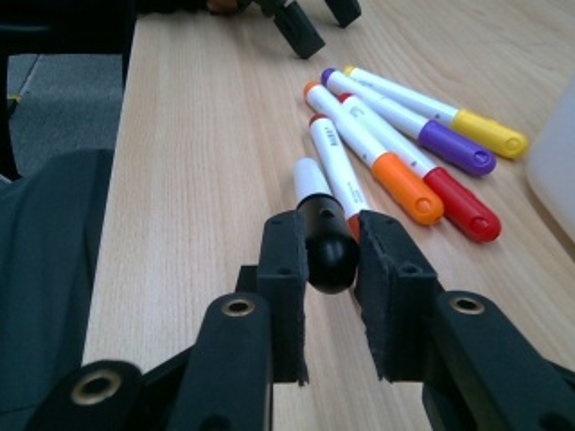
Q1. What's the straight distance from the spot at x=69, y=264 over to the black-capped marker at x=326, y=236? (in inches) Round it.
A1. ~9 inches

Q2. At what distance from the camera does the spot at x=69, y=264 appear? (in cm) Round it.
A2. ~26 centimetres

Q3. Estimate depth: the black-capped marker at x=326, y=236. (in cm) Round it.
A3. ~10 centimetres

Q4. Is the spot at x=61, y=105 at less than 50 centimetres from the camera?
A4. no

